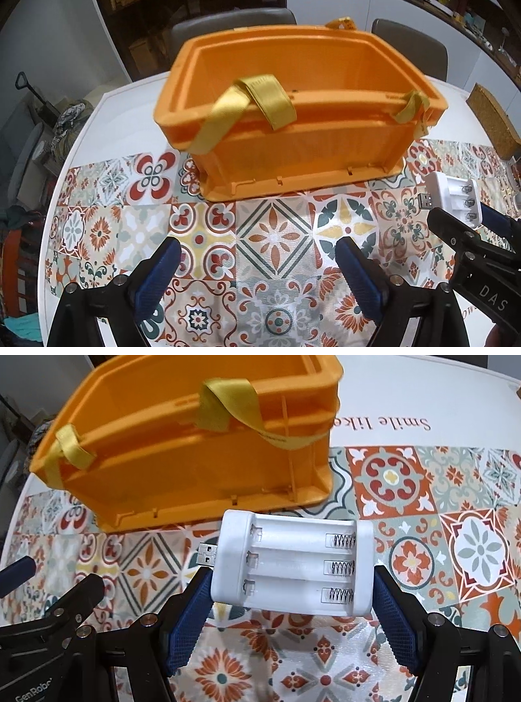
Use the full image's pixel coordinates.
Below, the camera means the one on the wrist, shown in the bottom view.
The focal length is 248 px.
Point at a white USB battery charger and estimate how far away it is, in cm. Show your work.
Location: (294, 563)
Edge pixels: (282, 612), (290, 516)
Apparent size = √((290 - 282)² + (612 - 516)²) = 96 px
Actual size ≈ 4.7 cm
Depth = focal length × actual size / apparent size = 248 × 4.7 / 96 = 12.1 cm
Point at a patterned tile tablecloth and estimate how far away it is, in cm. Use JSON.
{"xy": [469, 511], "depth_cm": 23.8}
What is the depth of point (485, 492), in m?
0.248
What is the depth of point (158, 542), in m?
0.247
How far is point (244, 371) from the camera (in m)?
0.280
